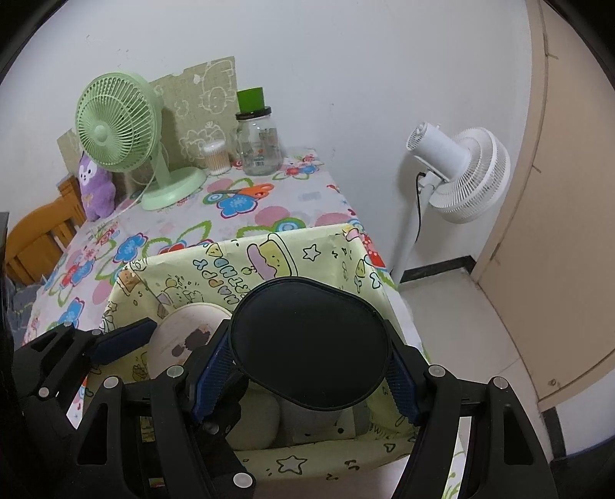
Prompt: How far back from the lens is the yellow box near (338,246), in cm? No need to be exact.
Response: Looks like 18 cm.

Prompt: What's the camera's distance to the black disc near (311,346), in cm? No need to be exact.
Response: I'd say 10 cm.

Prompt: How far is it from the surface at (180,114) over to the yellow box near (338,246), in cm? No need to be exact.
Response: About 56 cm apart.

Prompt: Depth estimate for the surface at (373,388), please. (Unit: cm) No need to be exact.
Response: Roughly 8 cm.

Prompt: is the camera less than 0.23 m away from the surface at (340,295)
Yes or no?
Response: Yes.

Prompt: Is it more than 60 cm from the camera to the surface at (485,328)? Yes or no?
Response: Yes.

